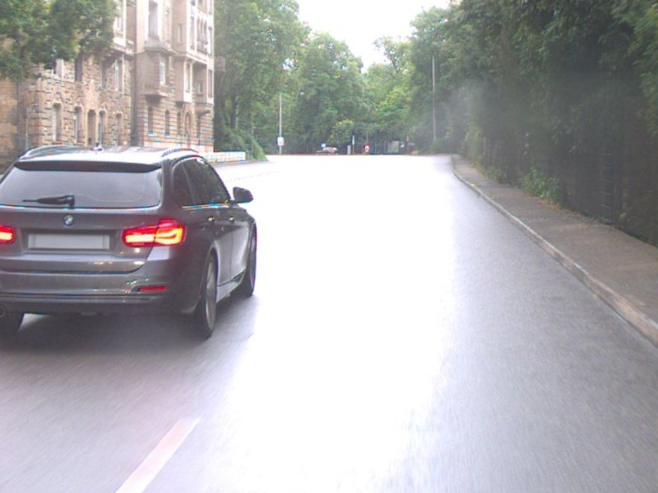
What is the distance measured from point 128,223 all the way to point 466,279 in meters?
6.60

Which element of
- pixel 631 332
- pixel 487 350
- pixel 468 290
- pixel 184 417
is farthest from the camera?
pixel 468 290

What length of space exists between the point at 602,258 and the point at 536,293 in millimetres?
2562

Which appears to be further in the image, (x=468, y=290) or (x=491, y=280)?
(x=491, y=280)

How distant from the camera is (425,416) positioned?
25.5ft

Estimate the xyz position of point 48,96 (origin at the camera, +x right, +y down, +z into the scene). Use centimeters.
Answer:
(-1463, -758, 7050)

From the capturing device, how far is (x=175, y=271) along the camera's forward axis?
9366 mm

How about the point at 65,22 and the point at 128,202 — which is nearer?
the point at 128,202

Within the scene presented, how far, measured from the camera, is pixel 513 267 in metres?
16.1

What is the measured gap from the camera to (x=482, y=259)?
1737 centimetres

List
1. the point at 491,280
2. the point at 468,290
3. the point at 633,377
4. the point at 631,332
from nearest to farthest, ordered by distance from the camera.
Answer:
the point at 633,377
the point at 631,332
the point at 468,290
the point at 491,280

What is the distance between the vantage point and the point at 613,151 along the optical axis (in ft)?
68.8

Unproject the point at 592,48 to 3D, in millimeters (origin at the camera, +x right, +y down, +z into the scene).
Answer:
(4670, -3337, 22984)

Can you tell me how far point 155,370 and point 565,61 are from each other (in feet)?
50.0

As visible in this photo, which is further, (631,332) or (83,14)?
(83,14)

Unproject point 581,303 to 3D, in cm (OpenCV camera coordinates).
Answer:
(242, 53, 1261)

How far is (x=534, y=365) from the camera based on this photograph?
366 inches

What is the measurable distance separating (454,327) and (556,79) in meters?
12.4

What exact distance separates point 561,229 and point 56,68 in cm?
4392

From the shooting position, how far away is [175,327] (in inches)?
370

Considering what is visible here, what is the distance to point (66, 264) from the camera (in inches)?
358

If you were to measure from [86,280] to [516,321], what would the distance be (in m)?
4.22

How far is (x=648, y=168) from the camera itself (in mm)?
17797
